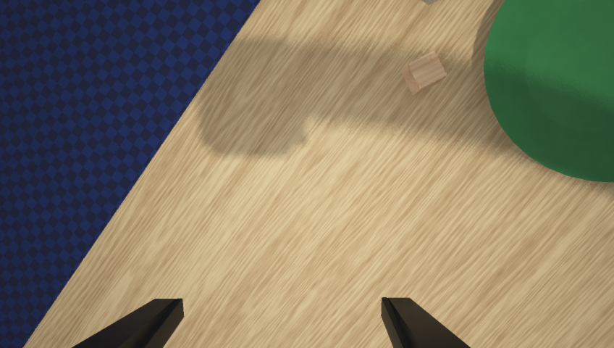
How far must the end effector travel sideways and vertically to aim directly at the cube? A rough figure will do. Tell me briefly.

132mm to the right and 123mm up, then it's aligned.

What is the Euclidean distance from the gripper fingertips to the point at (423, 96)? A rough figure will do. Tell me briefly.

Approximately 308mm.

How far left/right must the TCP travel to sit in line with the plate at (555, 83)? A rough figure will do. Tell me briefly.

For the plate: 283mm to the right.

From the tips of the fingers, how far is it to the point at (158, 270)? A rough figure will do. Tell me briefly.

About 352mm from the point at (158, 270).

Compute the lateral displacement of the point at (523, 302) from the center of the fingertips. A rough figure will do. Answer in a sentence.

It's 259mm to the right.

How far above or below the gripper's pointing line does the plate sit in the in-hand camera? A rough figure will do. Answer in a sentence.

Shift 114mm up to line up.

